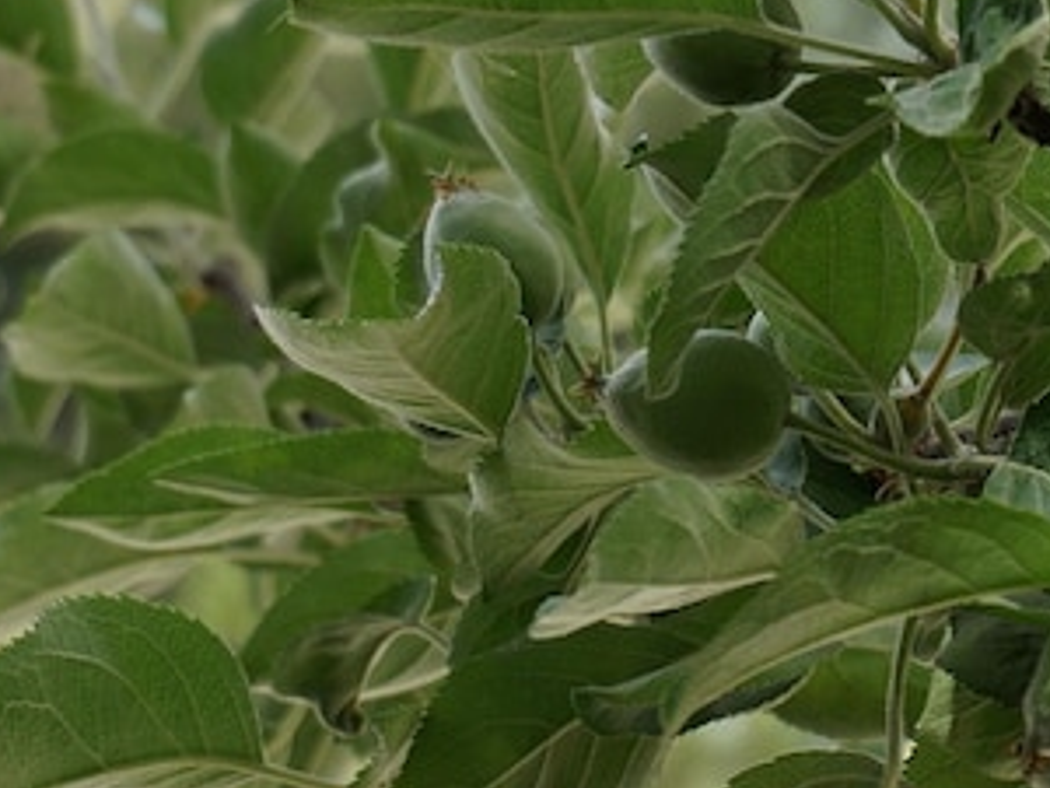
What's the as-the-crow-flies distance from the pale green leaf underside at (428, 348) to the green leaf at (876, 590) in mm? Tell me briefly. -> About 81 mm.
would the young fruit at (705, 408) be more than 60 mm across -> No.
gripper aperture needed for the pale green leaf underside at (428, 348) in mm? Answer in a sentence. -> I'd say 38 mm.
